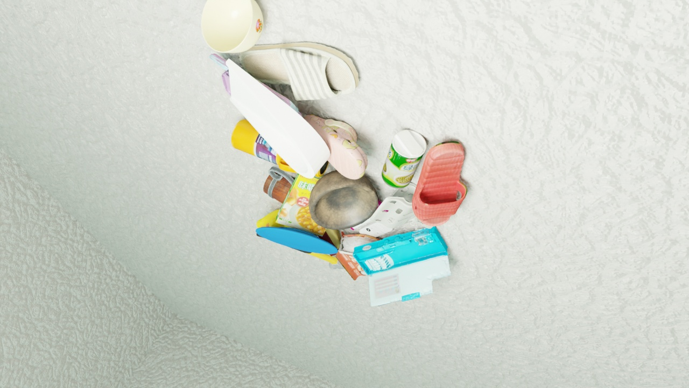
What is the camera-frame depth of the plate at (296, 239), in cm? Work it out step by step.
Opposite edges: (256, 228), (336, 253)
Actual size across the line of sight ≈ 22.2 cm
Apparent size = √((336 − 256)² + (253 − 228)²) = 84 px
Focal length ≈ 490 px
Depth = focal length × actual size / apparent size = 490 × 22.2 / 84 = 129.5 cm
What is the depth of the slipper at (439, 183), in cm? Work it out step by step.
Opposite edges: (456, 141), (429, 226)
Actual size across the line of sight ≈ 17.9 cm
Apparent size = √((456 − 429)² + (226 − 141)²) = 89 px
Depth = focal length × actual size / apparent size = 490 × 17.9 / 89 = 98.6 cm
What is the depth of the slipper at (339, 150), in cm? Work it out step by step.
Opposite edges: (318, 116), (354, 179)
Actual size across the line of sight ≈ 15.2 cm
Apparent size = √((354 − 318)² + (179 − 116)²) = 73 px
Depth = focal length × actual size / apparent size = 490 × 15.2 / 73 = 102.0 cm
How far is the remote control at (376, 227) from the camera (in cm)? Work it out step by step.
Opposite edges: (358, 231), (393, 227)
Actual size across the line of sight ≈ 9.2 cm
Apparent size = √((393 − 358)² + (231 − 227)²) = 35 px
Depth = focal length × actual size / apparent size = 490 × 9.2 / 35 = 128.8 cm
